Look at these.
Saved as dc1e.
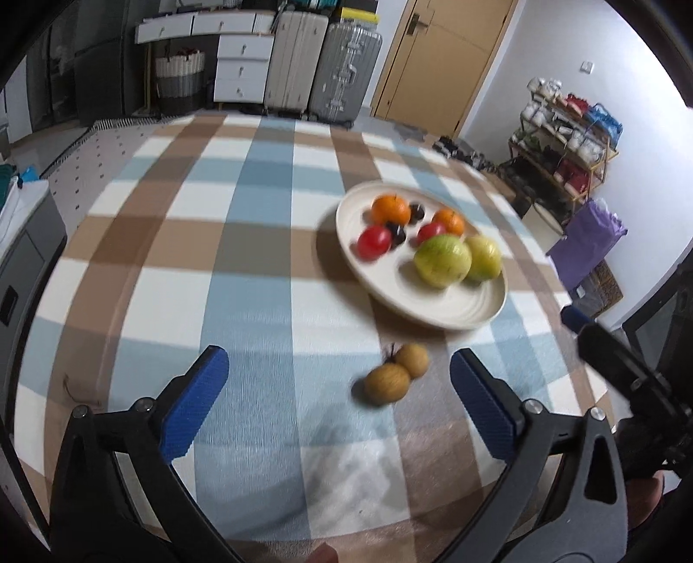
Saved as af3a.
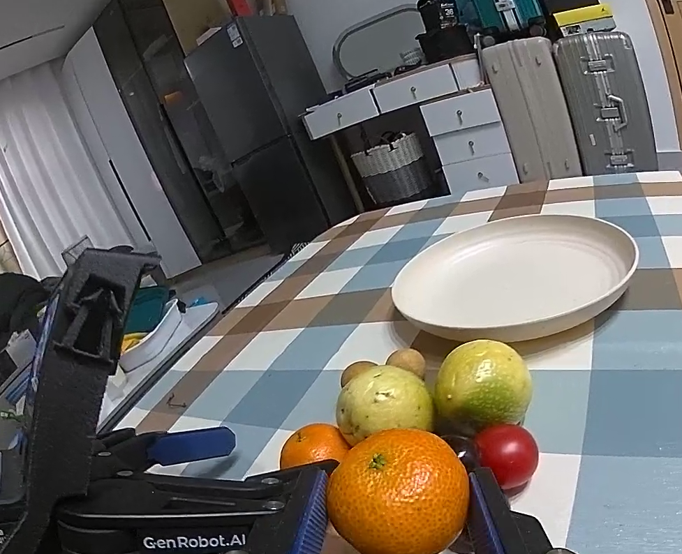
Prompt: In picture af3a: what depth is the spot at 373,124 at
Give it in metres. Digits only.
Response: 2.786

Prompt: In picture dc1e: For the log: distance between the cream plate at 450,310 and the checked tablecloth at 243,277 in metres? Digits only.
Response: 0.236

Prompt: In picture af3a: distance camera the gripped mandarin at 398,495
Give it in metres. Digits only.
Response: 0.103

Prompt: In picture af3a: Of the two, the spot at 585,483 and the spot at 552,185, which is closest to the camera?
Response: spot at 585,483

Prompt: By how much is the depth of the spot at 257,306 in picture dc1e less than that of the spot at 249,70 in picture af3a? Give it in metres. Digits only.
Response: 2.541

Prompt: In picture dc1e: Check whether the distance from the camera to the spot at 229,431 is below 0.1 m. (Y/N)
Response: N

